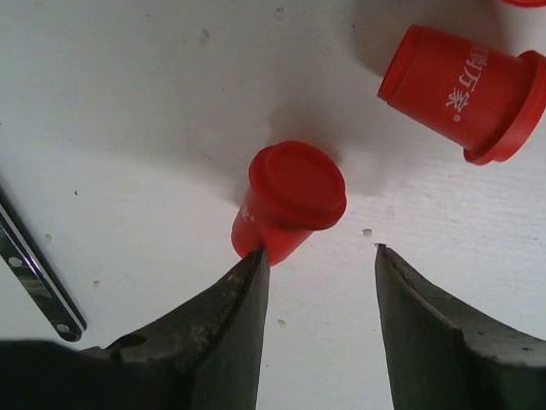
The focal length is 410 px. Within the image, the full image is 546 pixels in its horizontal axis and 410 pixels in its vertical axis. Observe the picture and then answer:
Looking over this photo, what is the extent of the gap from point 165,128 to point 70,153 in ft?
0.14

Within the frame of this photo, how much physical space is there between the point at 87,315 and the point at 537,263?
223 mm

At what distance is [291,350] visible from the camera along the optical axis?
0.22 metres

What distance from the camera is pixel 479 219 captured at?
0.531ft

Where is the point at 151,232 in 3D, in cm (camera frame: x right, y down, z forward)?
(-5.5, 1.2, 18.6)

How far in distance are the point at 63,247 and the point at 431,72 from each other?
17.7 centimetres

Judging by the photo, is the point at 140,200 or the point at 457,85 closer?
the point at 457,85

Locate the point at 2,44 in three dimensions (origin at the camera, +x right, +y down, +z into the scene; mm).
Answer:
(-96, -57, 145)

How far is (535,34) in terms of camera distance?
12.2 centimetres

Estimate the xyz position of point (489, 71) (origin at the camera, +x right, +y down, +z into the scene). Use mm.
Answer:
(60, -37, 106)

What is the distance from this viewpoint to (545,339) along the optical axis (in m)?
0.19

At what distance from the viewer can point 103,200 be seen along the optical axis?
179 millimetres

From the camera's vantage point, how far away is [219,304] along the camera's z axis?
0.09 metres

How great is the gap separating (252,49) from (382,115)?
5.1 centimetres

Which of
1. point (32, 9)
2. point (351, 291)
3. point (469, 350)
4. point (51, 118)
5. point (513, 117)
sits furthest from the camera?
point (351, 291)

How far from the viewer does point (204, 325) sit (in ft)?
0.25

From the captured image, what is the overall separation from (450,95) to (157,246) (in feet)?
0.46

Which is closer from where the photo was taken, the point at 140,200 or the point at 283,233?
the point at 283,233

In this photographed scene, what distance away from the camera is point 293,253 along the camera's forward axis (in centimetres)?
18.3

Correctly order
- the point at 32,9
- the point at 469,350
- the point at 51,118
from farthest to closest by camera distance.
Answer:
the point at 51,118 → the point at 32,9 → the point at 469,350

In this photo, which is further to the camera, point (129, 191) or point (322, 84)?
point (129, 191)

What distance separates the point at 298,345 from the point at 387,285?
0.11 meters

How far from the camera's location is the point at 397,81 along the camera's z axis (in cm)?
11.4
